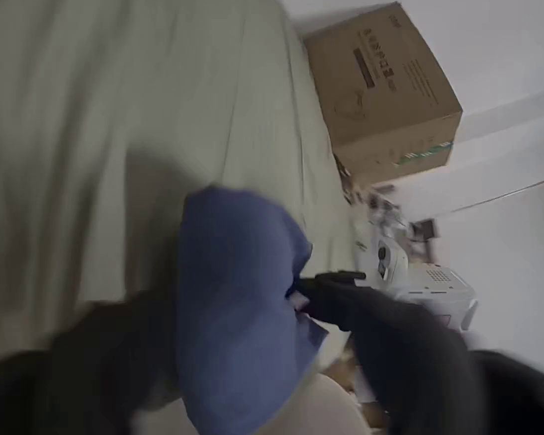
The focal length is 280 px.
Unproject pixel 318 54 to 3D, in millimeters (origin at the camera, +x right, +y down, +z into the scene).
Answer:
(207, -686, 1056)

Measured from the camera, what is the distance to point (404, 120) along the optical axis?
872 millimetres

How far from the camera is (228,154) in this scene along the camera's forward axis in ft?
0.891

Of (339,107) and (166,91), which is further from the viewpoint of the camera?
(339,107)

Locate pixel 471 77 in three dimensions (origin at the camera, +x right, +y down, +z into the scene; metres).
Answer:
(1.295, -0.832, 1.358)

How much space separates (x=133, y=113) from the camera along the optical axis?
15.6cm

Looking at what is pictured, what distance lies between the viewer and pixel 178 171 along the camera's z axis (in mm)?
195

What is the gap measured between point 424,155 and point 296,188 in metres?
0.840

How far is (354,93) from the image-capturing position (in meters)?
0.959

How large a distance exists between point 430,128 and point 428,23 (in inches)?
25.98

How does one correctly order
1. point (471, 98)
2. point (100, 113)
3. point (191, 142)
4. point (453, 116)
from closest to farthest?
point (100, 113) < point (191, 142) < point (453, 116) < point (471, 98)

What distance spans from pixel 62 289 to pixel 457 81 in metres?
2.026

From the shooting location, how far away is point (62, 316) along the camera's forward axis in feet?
0.318

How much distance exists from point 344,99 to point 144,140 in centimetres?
96.3

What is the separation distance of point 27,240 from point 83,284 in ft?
0.112

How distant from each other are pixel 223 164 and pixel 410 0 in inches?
49.87

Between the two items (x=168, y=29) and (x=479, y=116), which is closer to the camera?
(x=168, y=29)

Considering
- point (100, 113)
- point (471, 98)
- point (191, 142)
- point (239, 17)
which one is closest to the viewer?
point (100, 113)

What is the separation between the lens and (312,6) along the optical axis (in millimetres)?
941

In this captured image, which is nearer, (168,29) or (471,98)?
(168,29)

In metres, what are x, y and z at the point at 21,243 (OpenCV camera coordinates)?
(-0.100, 0.015, 0.084)

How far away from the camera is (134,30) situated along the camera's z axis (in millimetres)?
159

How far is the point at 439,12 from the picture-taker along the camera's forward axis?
0.929 meters
